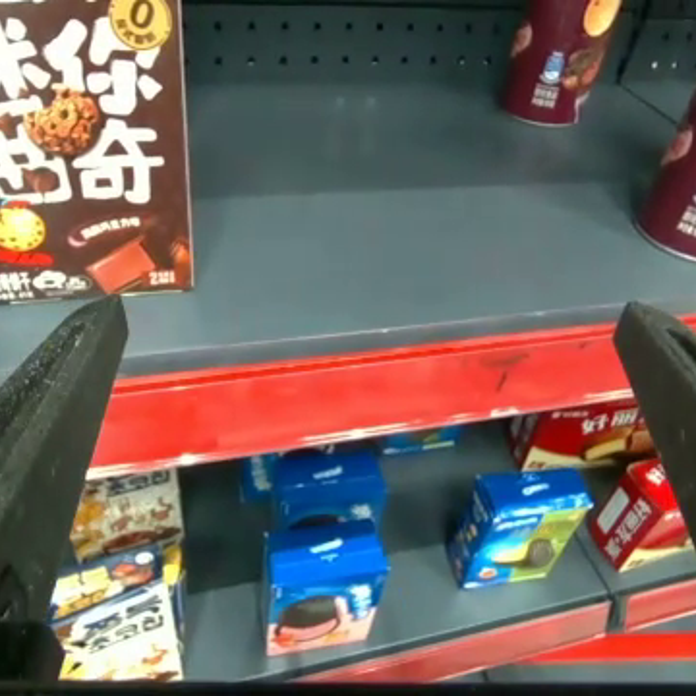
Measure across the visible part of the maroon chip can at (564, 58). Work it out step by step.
Real size ≈ 6.2 cm
Edge pixels: (512, 43), (597, 68)
Size in pixels = √((597 − 512)² + (68 − 43)²) = 89 px
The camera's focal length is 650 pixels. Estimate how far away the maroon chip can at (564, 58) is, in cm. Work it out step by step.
Depth = focal length × real size / size in pixels = 650 × 6.2 / 89 = 45.3 cm
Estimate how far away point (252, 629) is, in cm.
57.8
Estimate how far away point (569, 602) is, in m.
0.642
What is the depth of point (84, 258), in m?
0.273
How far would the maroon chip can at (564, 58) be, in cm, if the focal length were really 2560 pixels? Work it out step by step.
Depth = focal length × real size / size in pixels = 2560 × 6.2 / 89 = 178.3 cm
